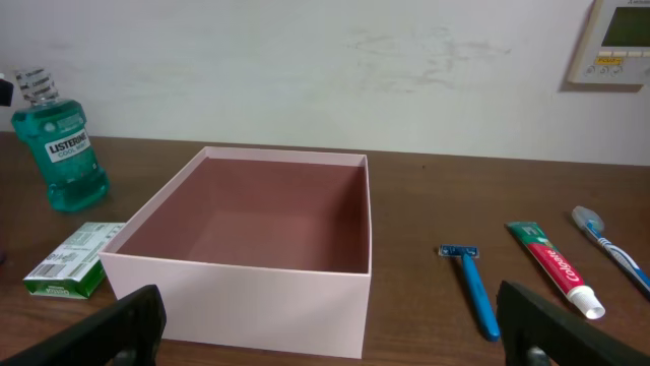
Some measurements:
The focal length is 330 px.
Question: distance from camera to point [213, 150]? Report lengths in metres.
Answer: 0.392 metres.

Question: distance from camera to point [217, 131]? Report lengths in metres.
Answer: 0.646 metres.

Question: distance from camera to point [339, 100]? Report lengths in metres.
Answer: 0.590 metres.

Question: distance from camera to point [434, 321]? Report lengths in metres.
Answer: 0.292 metres.

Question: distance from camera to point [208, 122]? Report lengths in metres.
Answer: 0.638 metres.

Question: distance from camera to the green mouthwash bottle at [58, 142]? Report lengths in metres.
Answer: 0.399 metres.

